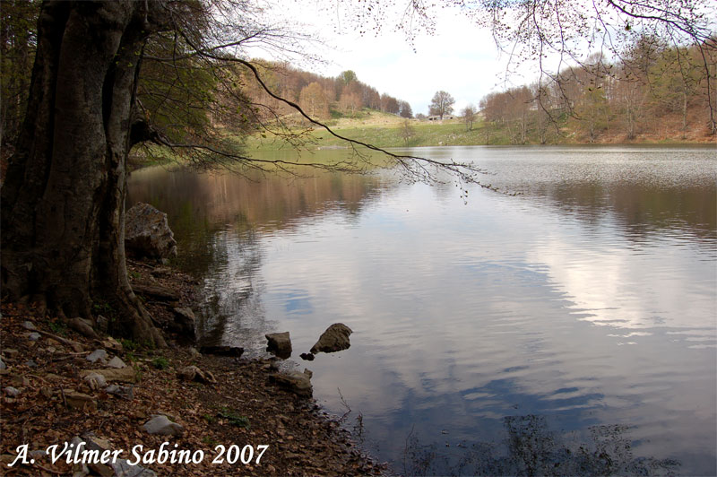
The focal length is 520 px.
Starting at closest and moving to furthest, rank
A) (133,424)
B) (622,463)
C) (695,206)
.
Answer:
(133,424) → (622,463) → (695,206)

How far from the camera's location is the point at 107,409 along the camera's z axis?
487 centimetres

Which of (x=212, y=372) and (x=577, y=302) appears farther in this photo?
(x=577, y=302)

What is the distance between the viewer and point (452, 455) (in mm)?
6188

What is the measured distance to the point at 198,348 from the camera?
9.17 metres

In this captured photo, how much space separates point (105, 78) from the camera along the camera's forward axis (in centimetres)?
691

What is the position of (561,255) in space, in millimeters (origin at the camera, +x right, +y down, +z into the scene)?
(6169, 504, 15953)

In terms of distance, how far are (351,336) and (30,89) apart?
6.43m

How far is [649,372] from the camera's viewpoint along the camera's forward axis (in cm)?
827

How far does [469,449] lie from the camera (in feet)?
20.7

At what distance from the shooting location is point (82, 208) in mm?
6754

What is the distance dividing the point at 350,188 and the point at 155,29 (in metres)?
27.9

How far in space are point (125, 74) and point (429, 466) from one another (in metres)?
6.30

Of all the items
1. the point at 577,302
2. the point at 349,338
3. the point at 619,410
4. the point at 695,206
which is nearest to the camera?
the point at 619,410

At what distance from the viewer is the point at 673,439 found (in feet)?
21.4

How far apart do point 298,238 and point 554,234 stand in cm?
929

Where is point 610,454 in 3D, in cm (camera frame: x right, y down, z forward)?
(298, 255, 621)

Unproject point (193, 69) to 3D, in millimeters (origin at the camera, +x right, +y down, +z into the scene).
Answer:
(-3354, -3427, 10648)

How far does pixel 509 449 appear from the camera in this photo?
6289 mm

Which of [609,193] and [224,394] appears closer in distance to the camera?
[224,394]

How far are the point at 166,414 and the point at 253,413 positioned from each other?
142 centimetres

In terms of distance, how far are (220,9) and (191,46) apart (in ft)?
3.34
